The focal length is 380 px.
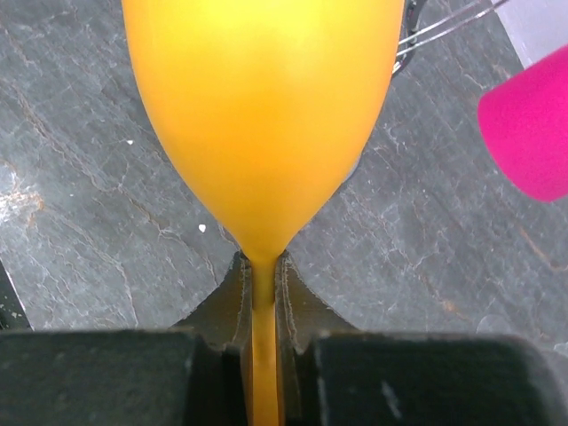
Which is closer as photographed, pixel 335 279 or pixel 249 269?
pixel 249 269

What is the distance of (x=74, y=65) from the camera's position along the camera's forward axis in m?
0.32

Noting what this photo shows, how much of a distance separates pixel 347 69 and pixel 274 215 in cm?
4.4

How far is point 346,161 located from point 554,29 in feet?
2.06

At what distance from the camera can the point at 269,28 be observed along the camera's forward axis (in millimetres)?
80

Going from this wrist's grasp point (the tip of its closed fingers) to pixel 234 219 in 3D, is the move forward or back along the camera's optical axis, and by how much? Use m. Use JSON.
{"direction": "back", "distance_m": 0.034}

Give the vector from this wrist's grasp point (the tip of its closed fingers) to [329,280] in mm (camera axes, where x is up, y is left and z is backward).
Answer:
(-49, -52, -234)

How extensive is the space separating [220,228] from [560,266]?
0.47 metres

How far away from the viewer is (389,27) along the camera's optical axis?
95mm

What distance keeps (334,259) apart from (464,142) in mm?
255

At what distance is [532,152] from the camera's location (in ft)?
0.72

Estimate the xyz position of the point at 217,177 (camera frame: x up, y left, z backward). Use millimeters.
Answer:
(10, 18, -103)

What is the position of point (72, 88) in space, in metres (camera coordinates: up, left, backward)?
(0.107, 0.181, -0.320)

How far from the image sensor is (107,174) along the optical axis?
31.8 cm

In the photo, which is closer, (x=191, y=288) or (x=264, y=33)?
(x=264, y=33)

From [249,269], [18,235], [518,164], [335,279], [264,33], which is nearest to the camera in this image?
[264,33]

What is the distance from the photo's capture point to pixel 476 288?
0.46 metres

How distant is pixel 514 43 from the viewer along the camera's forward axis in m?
0.59

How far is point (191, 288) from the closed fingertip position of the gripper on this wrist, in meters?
0.20

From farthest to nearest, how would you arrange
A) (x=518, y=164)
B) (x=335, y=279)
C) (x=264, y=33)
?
1. (x=335, y=279)
2. (x=518, y=164)
3. (x=264, y=33)

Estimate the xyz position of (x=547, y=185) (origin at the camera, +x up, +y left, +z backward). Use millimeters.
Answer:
(16, -154, -229)

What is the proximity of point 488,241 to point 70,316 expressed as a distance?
464mm

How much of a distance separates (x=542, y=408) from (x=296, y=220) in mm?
90

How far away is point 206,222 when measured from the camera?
1.130 ft

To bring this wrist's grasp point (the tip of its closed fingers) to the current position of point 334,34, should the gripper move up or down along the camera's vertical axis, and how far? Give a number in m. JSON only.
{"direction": "up", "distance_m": 0.057}

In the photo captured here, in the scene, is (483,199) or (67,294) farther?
(483,199)

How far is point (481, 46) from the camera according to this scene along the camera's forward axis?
55.7 cm
